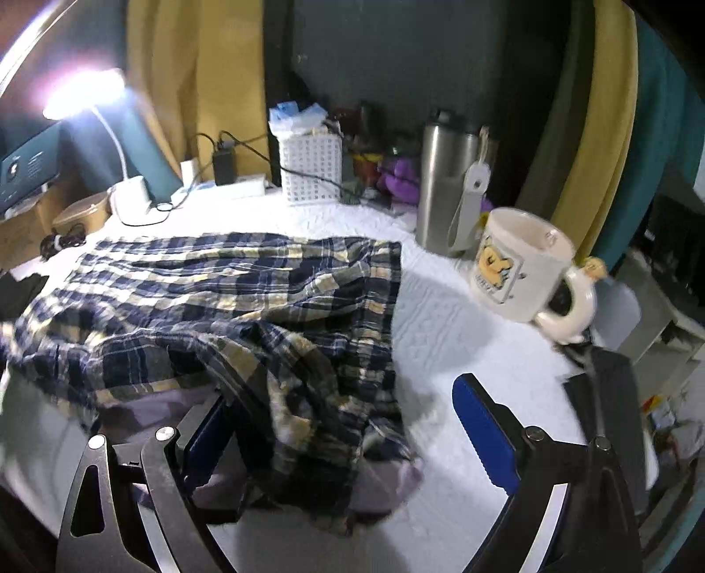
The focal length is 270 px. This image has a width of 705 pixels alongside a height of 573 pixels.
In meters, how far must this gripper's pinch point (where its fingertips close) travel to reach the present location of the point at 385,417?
0.05

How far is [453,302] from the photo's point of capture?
0.25 metres

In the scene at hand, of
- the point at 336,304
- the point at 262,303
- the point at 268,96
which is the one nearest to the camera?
the point at 336,304

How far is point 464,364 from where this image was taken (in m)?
0.20

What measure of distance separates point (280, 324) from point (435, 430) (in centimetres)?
12.8

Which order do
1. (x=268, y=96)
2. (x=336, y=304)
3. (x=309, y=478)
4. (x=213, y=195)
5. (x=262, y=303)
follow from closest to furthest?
(x=309, y=478) → (x=336, y=304) → (x=262, y=303) → (x=268, y=96) → (x=213, y=195)

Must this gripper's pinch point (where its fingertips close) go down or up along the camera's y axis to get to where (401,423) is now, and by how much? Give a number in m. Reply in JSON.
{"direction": "down", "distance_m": 0.041}

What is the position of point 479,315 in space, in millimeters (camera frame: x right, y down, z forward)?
(123, 13, 239)

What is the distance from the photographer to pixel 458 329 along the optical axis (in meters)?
0.23

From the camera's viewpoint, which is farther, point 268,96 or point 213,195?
point 213,195

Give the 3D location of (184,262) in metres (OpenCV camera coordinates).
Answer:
(-0.192, -0.045, 0.272)

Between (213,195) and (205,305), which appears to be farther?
(213,195)

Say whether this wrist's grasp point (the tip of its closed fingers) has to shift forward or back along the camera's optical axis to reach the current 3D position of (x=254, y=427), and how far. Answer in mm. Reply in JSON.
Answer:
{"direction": "back", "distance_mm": 26}

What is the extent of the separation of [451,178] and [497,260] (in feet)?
0.32

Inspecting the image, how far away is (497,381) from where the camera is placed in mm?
185

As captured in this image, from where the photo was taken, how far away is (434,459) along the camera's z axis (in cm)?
14.4

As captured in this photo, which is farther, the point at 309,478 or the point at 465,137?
the point at 465,137

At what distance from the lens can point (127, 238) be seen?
1.059ft

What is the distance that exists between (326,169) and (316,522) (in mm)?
422

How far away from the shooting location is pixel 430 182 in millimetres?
270

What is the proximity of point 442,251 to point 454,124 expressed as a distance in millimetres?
150

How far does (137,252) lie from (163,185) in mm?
220

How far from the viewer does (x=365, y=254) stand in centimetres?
22.6

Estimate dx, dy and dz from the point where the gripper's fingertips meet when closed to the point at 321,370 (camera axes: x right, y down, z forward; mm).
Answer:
(-19, 7, 39)

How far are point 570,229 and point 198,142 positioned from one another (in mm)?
769

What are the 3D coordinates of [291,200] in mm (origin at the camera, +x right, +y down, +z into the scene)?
(-94, -161, 405)

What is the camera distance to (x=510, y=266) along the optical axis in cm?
20.9
